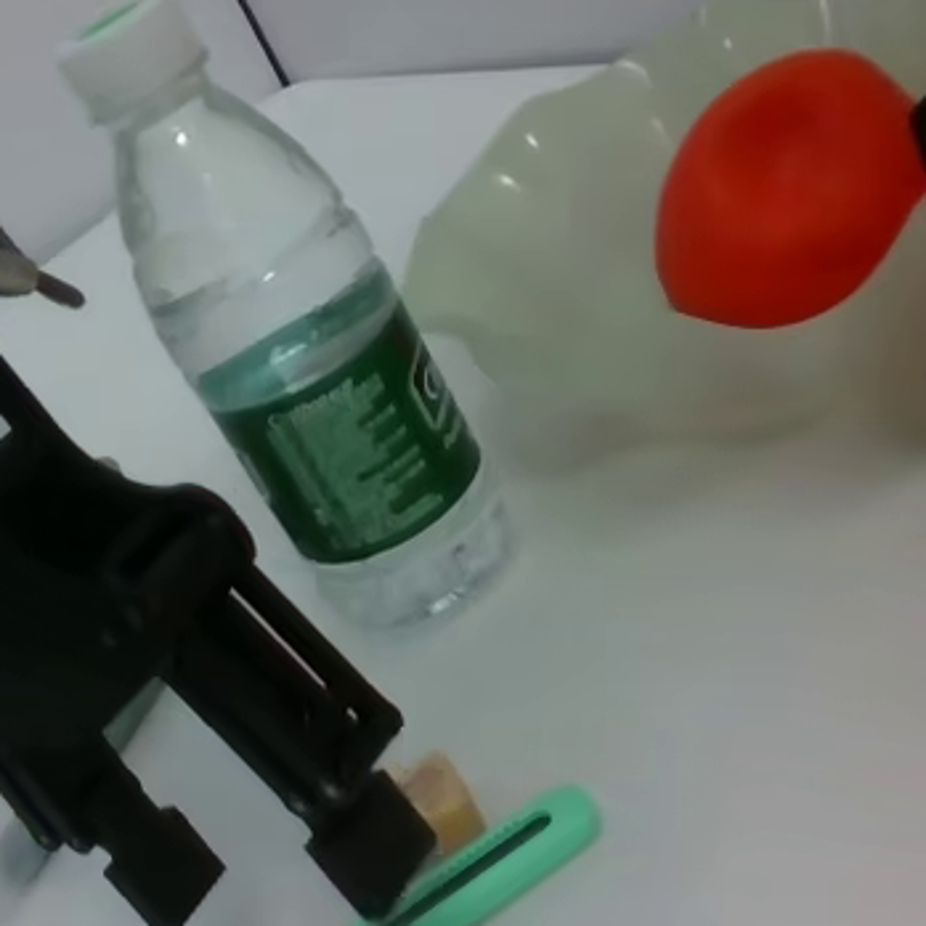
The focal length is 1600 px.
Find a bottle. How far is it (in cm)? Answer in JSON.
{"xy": [264, 282], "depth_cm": 39.5}
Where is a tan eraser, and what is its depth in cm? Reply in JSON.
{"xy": [436, 786], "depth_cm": 36.8}
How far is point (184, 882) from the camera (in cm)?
33.2
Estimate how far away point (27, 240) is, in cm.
90.8
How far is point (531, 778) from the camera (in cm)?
37.4
